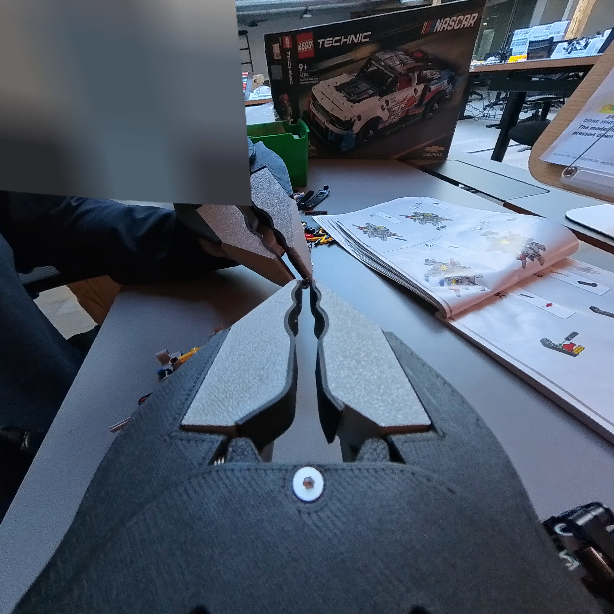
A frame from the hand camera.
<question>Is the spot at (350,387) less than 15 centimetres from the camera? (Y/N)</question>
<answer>Y</answer>
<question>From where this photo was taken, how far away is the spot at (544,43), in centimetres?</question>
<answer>roughly 314.7 centimetres</answer>
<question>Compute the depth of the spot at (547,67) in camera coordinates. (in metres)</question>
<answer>roughly 1.391 metres</answer>
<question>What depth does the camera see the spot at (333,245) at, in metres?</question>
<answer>roughly 0.370 metres</answer>
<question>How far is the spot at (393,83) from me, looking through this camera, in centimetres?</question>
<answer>roughly 58.6 centimetres</answer>
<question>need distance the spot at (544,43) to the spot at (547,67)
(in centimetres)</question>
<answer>roughly 305.9 centimetres</answer>
